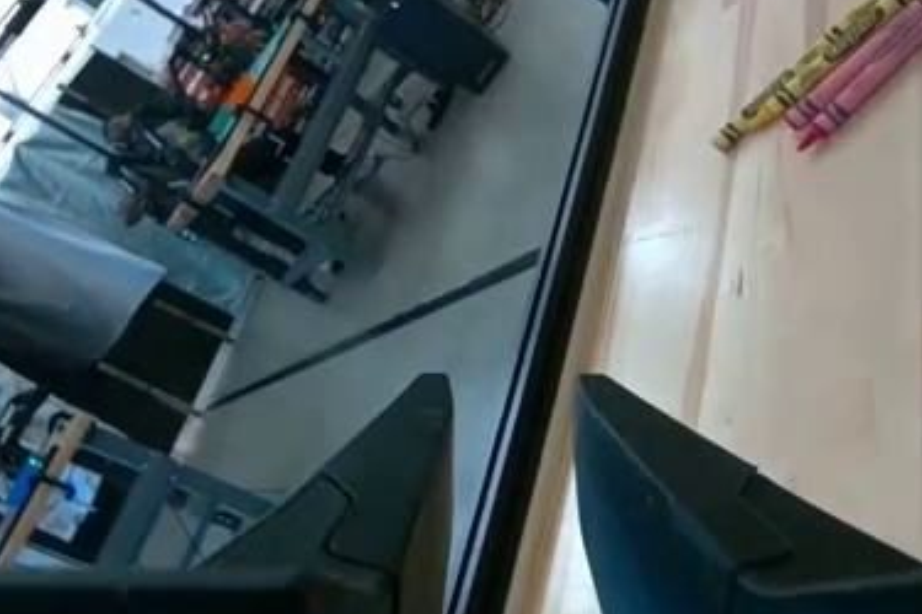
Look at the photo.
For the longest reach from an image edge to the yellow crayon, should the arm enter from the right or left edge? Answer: left
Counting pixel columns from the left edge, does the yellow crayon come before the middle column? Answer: no
